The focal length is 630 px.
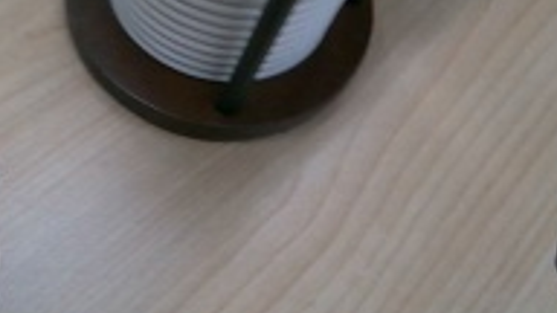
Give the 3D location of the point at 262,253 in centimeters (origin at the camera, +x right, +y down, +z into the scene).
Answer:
(-0.5, 2.9, 19.1)

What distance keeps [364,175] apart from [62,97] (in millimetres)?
101

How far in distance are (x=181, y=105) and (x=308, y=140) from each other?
1.77 inches

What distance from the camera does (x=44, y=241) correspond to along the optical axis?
17.6 centimetres

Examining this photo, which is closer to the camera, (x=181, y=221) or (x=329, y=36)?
(x=181, y=221)

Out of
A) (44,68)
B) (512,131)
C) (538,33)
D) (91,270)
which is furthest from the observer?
(538,33)

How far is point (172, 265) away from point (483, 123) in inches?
4.78

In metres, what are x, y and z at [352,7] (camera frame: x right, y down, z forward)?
(0.025, -0.052, 0.222)

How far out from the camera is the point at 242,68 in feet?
0.55

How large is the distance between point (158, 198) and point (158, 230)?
10 millimetres

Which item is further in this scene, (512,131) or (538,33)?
(538,33)

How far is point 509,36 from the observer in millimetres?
251

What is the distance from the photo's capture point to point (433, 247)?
20.6 cm

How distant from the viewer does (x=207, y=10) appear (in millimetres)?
164

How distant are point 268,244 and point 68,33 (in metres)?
0.10

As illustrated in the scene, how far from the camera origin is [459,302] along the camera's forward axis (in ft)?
0.66

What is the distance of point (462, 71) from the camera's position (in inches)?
9.37

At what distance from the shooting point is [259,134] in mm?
201

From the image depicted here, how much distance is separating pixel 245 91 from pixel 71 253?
0.07 meters

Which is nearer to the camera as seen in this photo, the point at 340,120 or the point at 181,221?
the point at 181,221

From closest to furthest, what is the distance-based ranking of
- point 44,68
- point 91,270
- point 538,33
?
point 91,270, point 44,68, point 538,33

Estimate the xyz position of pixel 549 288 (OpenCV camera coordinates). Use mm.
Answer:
(85, 42, 211)

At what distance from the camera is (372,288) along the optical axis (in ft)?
0.64
